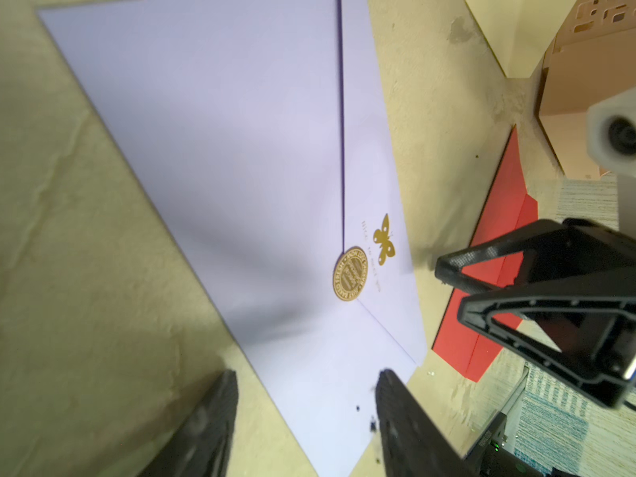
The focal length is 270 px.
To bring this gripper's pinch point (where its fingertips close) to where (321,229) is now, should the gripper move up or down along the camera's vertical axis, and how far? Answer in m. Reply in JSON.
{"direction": "up", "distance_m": 0.052}

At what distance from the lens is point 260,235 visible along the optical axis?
0.095m

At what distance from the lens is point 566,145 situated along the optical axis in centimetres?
36.9

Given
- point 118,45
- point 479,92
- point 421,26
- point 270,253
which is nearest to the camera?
point 118,45

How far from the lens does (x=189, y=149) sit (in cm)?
7.5

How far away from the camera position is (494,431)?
0.407m

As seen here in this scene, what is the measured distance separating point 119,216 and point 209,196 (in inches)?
0.92

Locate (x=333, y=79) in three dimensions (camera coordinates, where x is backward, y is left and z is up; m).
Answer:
(-0.105, -0.006, 0.059)

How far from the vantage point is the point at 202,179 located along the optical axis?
7.9 cm

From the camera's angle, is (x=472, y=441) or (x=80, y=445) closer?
(x=80, y=445)

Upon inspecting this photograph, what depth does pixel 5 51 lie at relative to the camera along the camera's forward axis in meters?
0.050

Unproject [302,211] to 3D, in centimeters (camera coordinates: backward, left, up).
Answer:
(-10.6, 0.7, 1.0)

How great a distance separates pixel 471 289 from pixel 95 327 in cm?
19.3

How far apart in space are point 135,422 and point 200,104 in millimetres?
90

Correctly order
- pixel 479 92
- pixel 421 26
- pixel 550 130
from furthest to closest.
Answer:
1. pixel 550 130
2. pixel 479 92
3. pixel 421 26

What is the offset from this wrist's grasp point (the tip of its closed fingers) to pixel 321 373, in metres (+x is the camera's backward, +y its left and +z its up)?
(-0.035, -0.004, -0.014)

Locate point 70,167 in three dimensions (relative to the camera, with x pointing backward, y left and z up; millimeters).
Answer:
(-59, 57, 15)

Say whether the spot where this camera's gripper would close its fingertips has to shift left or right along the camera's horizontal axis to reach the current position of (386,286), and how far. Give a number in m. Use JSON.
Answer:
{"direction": "right", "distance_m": 0.042}

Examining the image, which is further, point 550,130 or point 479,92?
point 550,130

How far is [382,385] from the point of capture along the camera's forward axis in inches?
3.72

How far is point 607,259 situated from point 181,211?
207mm

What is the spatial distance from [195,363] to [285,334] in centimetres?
3.6

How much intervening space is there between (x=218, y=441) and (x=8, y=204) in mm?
68

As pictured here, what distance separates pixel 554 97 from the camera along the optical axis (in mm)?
295

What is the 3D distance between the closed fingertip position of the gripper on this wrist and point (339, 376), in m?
0.050

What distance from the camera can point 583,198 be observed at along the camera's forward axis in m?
0.540

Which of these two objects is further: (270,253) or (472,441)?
(472,441)
